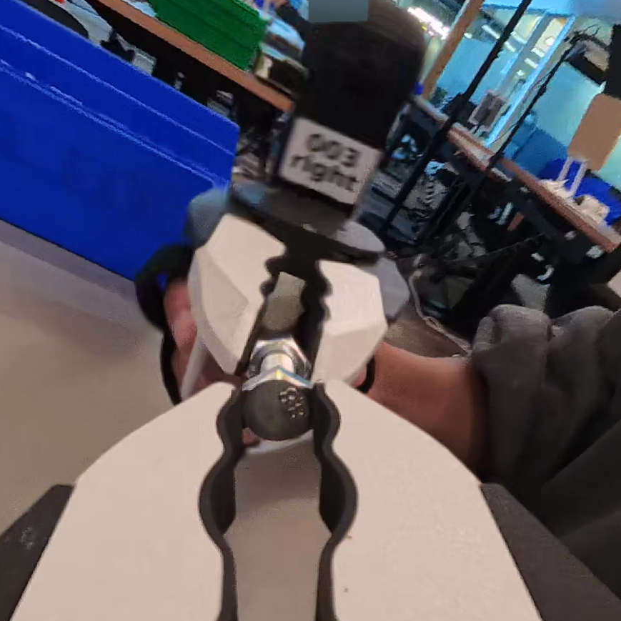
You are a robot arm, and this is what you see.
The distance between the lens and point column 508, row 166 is 310 cm.
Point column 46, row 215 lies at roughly 44 cm from the camera.
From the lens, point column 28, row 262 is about 41 cm away.
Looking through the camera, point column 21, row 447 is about 27 cm away.
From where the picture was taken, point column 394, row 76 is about 26 cm away.
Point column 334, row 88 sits 26 cm from the camera.
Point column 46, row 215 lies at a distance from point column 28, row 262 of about 4 cm.
